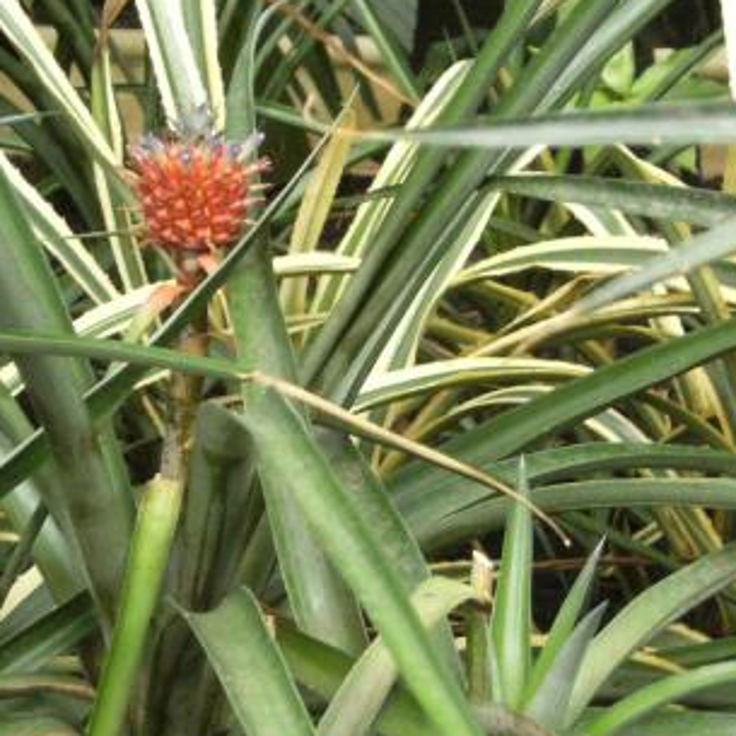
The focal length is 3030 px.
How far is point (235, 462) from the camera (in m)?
1.80
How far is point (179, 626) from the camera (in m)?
1.85
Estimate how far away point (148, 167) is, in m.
1.79
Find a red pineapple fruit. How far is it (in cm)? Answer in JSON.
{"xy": [194, 191], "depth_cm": 177.0}
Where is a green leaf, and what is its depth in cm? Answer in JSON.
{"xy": [515, 602], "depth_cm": 177.3}
